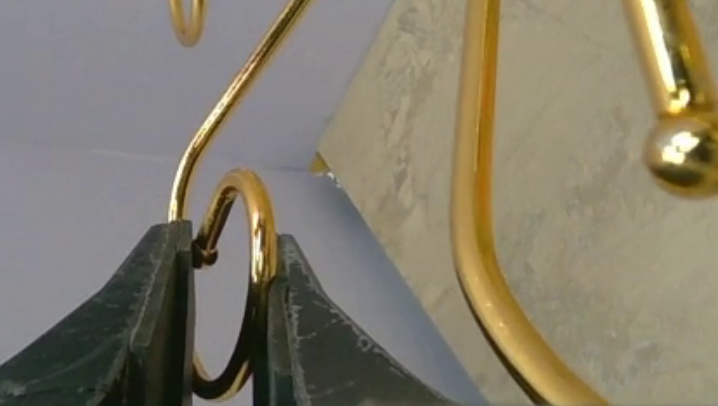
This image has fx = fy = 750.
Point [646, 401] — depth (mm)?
About 433 mm.

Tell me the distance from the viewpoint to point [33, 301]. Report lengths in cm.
About 44.0 cm from the camera.

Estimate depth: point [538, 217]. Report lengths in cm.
Its depth is about 49.1 cm.

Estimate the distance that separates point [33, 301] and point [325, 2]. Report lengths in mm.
Looks like 312 mm.

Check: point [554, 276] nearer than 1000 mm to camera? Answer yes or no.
Yes.

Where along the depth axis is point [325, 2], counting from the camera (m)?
It's about 0.582 m away.

